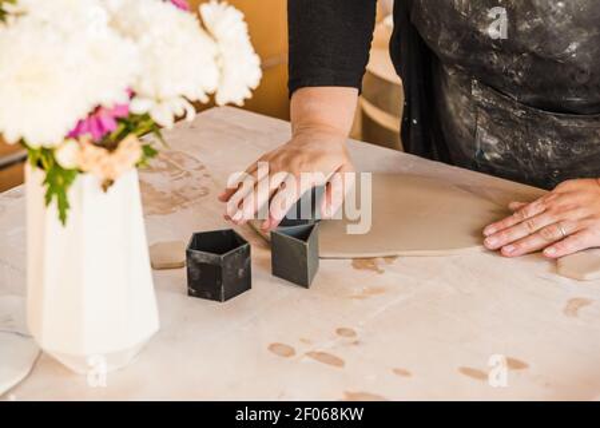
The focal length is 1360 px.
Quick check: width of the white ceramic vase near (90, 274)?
roughly 0.3 feet

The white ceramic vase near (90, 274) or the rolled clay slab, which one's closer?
That would be the white ceramic vase.

